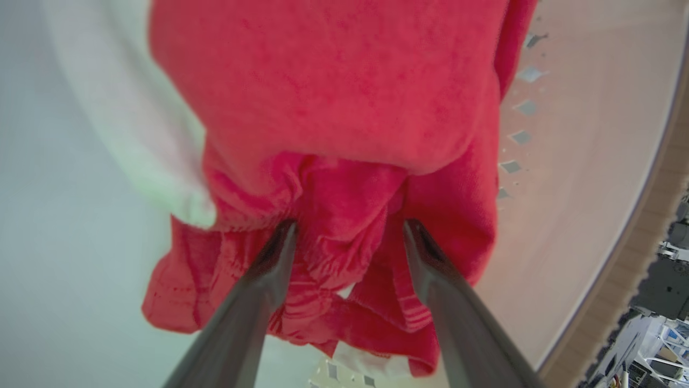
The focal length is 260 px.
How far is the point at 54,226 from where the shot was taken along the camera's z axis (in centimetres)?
10.9

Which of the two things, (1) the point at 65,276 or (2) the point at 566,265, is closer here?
(2) the point at 566,265

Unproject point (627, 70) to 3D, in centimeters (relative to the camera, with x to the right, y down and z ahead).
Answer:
(9.1, -4.3, 7.8)

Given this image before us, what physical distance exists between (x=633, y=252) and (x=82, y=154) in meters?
0.205

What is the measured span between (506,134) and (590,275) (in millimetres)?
62

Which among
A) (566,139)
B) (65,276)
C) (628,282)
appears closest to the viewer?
(628,282)

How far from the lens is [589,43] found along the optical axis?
8.0 cm

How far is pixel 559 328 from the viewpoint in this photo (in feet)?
0.268

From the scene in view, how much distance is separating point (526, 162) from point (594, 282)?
50mm

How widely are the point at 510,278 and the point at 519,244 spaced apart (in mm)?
14

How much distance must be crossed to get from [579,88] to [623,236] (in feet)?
0.174

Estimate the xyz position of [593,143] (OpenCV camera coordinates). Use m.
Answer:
(0.089, -0.022, 0.089)

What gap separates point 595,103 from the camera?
0.087m

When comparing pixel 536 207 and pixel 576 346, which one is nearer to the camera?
pixel 576 346

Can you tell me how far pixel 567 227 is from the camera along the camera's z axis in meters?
0.092

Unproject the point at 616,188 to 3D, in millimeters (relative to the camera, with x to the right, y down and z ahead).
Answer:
(91, -6, 83)

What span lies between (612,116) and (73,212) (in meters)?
0.216

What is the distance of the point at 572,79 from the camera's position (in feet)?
0.293

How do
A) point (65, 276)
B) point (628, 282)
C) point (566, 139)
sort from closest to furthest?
point (628, 282) < point (566, 139) < point (65, 276)

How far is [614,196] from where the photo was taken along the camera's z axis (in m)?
0.083

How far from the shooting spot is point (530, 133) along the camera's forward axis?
0.343 feet

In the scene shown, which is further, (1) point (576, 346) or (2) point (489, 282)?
(2) point (489, 282)

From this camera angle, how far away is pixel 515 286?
0.315 feet
